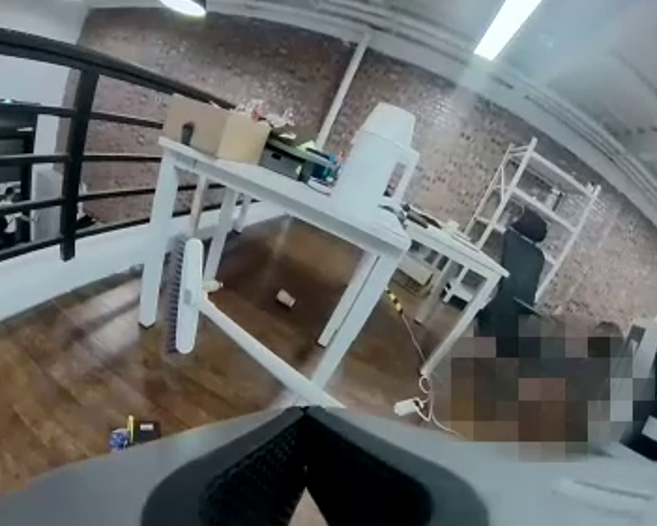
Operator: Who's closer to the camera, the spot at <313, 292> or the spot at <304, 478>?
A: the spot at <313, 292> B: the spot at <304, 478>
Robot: B
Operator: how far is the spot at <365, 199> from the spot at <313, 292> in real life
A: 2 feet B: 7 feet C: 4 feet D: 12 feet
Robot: C
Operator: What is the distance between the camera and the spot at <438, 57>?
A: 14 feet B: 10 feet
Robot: B
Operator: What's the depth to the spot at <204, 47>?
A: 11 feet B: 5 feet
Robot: A
